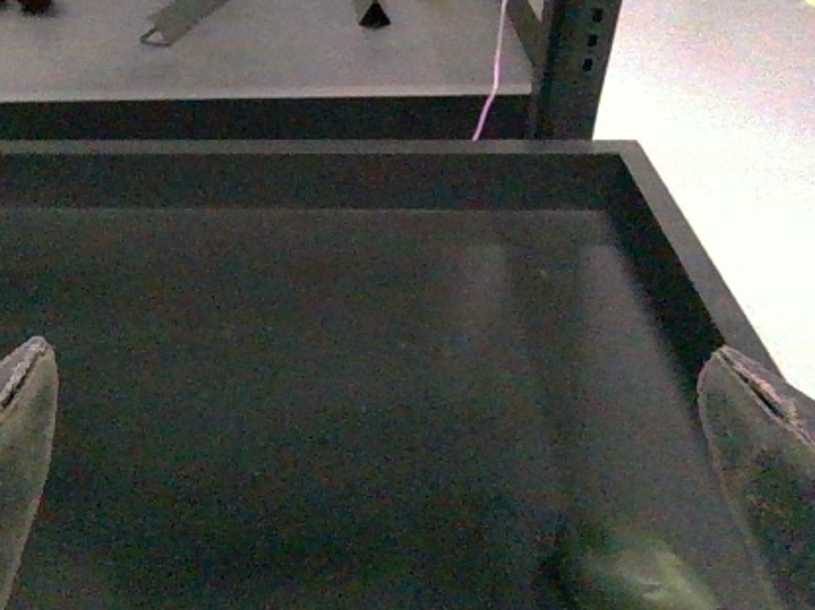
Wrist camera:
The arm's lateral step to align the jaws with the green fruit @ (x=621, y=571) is 165 millimeters right.
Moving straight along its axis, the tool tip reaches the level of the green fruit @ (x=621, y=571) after 199 millimeters.
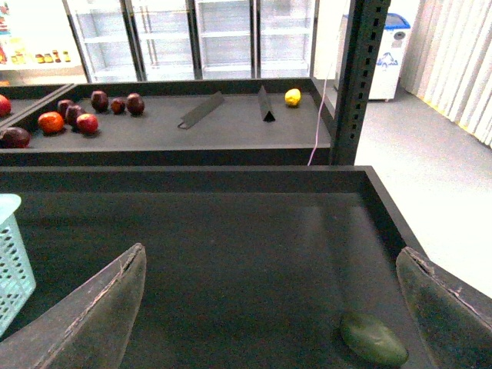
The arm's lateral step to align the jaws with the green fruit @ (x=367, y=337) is 166 millimeters right.
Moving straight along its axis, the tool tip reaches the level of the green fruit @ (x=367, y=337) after 195 millimeters.
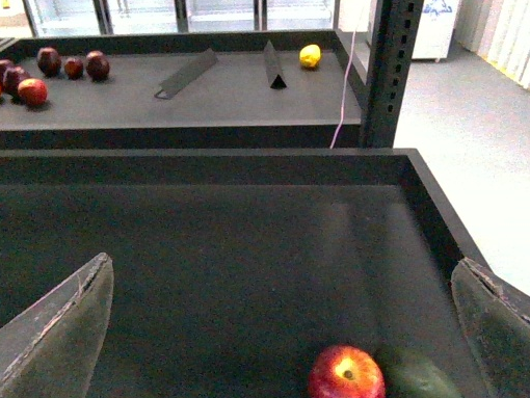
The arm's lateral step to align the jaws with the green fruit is 171 millimeters right.
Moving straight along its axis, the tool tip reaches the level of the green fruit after 191 millimeters.
